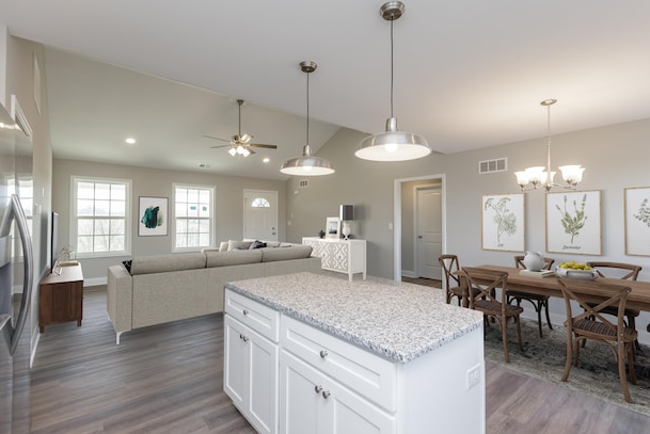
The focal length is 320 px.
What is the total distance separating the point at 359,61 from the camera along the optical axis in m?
2.38

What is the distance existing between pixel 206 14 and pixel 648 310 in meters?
3.77

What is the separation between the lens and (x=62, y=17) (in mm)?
1933

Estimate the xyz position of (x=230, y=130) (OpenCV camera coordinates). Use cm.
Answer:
(-190, -173, 640)

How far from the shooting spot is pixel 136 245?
22.7ft

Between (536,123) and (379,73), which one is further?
(536,123)

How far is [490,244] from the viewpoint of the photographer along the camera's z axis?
15.9 feet

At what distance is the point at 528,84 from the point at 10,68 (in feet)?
12.5

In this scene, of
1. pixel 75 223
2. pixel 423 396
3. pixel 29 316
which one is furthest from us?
pixel 75 223

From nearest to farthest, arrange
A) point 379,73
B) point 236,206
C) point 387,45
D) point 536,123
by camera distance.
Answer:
point 387,45 < point 379,73 < point 536,123 < point 236,206

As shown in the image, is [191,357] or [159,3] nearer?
[159,3]

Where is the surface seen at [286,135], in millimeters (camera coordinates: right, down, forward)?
(-859, -1816, 7144)

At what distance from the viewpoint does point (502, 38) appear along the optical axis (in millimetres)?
2035

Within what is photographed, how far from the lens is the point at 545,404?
2.32 m

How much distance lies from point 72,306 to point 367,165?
553 centimetres

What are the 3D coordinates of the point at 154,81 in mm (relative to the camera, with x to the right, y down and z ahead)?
(-2600, -2066, 4881)

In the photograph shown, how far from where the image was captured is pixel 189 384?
2.60m

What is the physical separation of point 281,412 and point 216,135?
5.79m

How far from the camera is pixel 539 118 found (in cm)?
355

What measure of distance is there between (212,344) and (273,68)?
277 cm

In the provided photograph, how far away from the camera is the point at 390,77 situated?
8.55ft

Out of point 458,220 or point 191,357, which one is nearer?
point 191,357

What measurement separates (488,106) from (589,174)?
1927 mm
